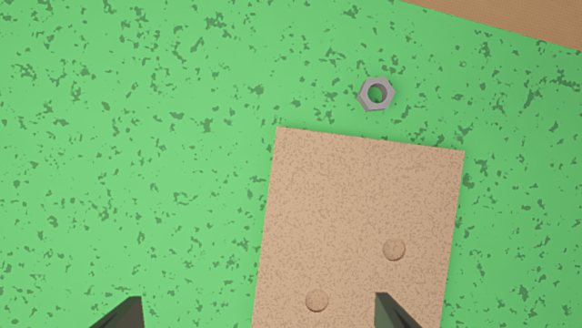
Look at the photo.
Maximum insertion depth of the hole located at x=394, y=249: 5 mm
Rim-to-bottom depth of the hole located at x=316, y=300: 5 mm
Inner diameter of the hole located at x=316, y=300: 25 mm
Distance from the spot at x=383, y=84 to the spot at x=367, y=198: 118 mm
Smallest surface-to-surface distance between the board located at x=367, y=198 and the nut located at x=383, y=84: 29 mm
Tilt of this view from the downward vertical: 2°
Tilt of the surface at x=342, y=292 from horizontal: 0°
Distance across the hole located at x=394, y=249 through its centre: 25 mm
